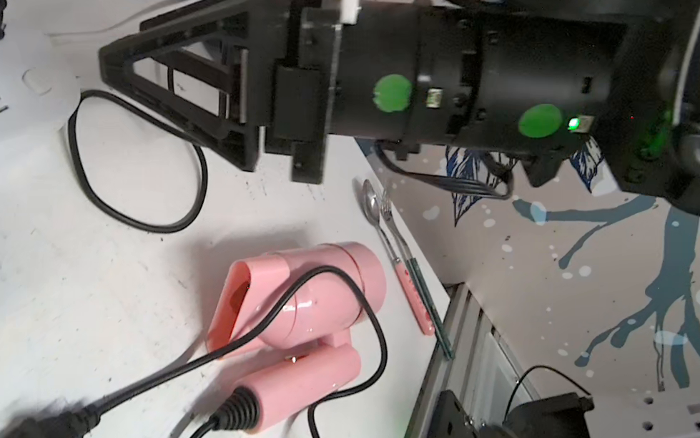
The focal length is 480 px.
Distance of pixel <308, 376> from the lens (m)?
0.358 m
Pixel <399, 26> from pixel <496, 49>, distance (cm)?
3.8 cm
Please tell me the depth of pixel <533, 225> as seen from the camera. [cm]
68.8 cm
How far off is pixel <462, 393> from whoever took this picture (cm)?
60.5 cm
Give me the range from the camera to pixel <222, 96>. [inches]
8.2 in
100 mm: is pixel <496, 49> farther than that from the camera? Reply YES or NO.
YES
